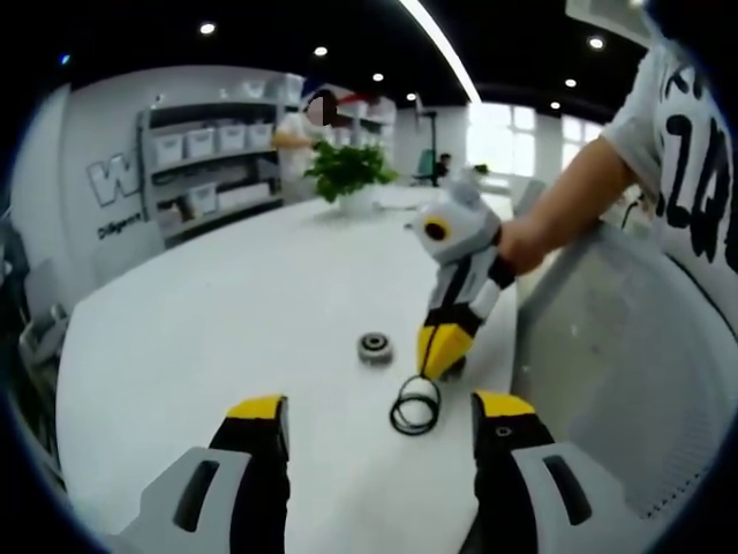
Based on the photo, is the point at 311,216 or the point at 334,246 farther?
the point at 311,216

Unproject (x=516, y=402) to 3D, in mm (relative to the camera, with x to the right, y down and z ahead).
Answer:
(61, 52, 87)

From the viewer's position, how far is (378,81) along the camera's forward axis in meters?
3.609

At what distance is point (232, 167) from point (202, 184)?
1.332ft

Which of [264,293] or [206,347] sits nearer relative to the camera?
[206,347]

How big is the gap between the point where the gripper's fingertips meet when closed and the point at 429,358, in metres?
0.092

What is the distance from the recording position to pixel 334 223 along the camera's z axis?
866 millimetres

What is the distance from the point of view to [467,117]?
3758 millimetres

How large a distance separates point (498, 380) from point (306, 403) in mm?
208

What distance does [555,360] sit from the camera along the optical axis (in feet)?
0.817

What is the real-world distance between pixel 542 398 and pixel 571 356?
6.4 centimetres

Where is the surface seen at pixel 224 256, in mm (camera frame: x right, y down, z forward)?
(-453, -80, 626)

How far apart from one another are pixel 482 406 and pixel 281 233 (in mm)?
826

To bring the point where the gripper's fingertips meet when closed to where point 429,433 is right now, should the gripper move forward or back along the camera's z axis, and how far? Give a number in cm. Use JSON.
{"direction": "forward", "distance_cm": 7.3}

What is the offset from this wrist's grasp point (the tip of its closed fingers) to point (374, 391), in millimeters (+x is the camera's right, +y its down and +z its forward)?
(-7, 52, 120)

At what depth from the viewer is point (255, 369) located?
25.7cm

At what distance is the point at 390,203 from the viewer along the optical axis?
1.160m

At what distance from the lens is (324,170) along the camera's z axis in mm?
825

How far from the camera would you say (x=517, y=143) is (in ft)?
11.543

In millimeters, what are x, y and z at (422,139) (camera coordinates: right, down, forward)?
(898, -2862, 4205)

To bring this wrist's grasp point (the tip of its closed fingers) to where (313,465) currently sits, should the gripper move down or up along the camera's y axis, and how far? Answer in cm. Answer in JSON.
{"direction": "down", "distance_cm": 9.4}

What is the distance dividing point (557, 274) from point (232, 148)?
2449mm

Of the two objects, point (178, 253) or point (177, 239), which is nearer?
point (178, 253)

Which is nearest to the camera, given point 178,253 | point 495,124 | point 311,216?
point 178,253

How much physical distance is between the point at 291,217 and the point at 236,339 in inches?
32.64

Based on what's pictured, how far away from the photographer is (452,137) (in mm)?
4056

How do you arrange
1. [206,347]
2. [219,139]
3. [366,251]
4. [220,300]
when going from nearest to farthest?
[206,347] → [220,300] → [366,251] → [219,139]
